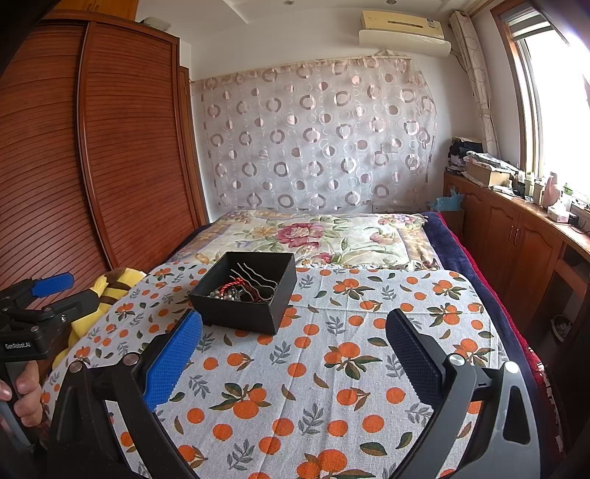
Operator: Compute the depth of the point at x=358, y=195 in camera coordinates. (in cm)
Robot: ~207.1 cm
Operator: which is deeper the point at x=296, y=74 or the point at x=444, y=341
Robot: The point at x=296, y=74
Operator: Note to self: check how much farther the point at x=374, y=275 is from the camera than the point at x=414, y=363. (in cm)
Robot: ~30.8 cm
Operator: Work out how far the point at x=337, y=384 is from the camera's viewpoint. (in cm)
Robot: ~21.2 cm
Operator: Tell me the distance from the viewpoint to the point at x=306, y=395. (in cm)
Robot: ~20.3 cm
